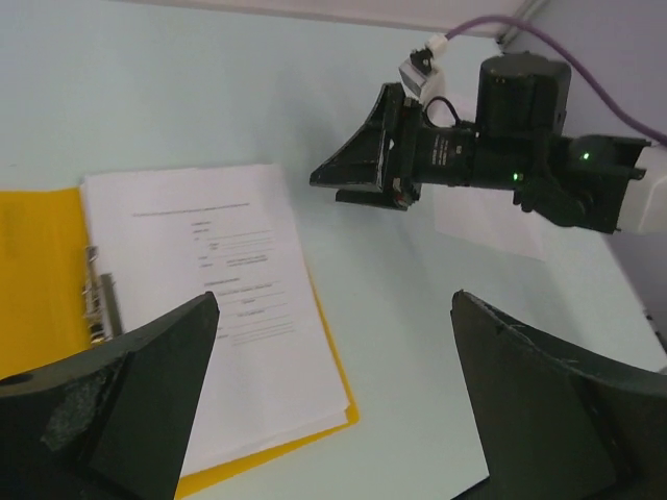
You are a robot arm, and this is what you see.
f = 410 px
Pick the nearer of the spot at x=69, y=158 and the spot at x=603, y=21.
Answer:
spot at x=69, y=158
Pick the farther one: the spot at x=75, y=295 or the spot at x=276, y=279.
Answer:
spot at x=276, y=279
I'm trying to tell which is farther from the camera, the spot at x=220, y=372 or the spot at x=426, y=417.
Answer:
spot at x=426, y=417
Roughly how far is the spot at x=75, y=295 from the spot at x=426, y=417 in the actual scene? Use meters. Leave out the unit.
Answer:
0.39
Where along the depth axis is the spot at x=437, y=272, counting from the camera? Use meters. Leave out the unit.
Answer:
0.55
